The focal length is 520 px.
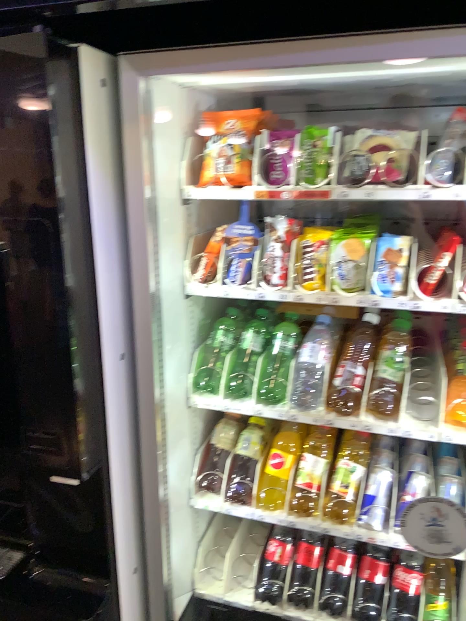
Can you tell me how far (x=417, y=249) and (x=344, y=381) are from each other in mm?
325

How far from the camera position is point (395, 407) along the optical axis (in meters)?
1.38

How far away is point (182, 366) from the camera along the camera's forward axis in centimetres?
123

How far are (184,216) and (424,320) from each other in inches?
29.0

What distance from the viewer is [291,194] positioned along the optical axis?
3.48ft

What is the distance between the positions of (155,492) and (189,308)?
42 cm

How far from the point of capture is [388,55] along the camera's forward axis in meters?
0.76

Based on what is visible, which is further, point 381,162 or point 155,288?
point 155,288

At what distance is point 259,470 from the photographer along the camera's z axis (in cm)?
126

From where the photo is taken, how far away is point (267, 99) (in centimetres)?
114

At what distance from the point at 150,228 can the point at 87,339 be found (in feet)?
0.91

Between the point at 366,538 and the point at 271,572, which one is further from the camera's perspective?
the point at 271,572

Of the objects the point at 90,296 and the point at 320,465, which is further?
the point at 320,465

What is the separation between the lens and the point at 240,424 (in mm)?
1356

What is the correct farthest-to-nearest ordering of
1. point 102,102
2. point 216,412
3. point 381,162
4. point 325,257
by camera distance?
1. point 216,412
2. point 325,257
3. point 102,102
4. point 381,162

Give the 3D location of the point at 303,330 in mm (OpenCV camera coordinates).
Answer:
(203, 75, 1470)

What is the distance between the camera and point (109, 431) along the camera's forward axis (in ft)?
3.45

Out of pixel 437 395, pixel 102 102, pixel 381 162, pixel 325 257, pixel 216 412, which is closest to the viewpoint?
pixel 381 162

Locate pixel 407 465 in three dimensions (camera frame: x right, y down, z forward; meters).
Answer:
(0.43, 0.40, 1.27)

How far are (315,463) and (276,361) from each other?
26 centimetres

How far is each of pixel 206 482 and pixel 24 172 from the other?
870 mm

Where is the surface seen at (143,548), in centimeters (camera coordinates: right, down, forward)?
(-20, 54, 114)

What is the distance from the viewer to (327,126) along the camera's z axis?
1.19m
